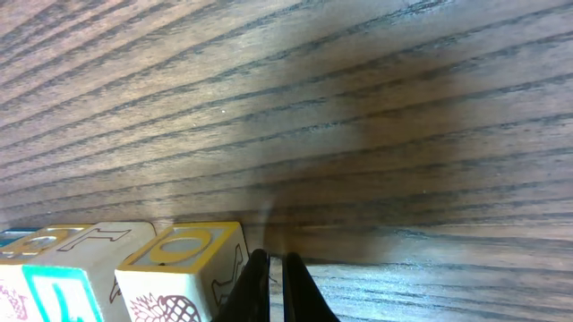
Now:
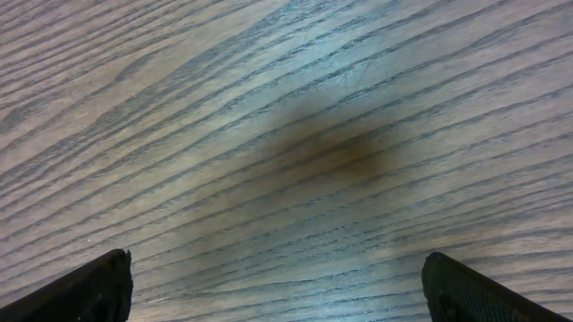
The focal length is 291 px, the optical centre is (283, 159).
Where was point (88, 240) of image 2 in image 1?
[221, 110]
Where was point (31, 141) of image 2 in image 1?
out of view
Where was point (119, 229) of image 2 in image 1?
[281, 98]
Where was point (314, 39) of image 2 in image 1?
out of view
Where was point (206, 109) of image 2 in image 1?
out of view
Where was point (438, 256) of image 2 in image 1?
on the gripper
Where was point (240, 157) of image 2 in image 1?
out of view
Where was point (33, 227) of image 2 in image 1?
[136, 78]
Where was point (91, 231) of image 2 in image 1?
[230, 96]
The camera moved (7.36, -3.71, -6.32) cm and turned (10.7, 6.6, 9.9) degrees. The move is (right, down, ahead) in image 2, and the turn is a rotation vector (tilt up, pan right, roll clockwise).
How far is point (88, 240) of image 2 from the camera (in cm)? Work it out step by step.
Same point in image 1: (221, 110)
Lens distortion: small
With the camera's turn undone = (221, 110) rotated by (-10.7, -6.6, -9.9) degrees = (183, 178)
Disparity in x = 183 - 88 = 95 px
Pixels from centre = 183 - 283 = -100 px
Depth = (focal length * move right - pixels from centre * move ahead) / disparity = (291 * 7.36 - (-100) * (-6.32)) / 95 = (2141.76 - 632) / 95 = 1509.76 / 95 = 15.9 cm
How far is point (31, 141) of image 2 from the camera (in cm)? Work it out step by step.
Same point in image 1: out of view, so can't triangulate
Depth ≈ 15.1 cm
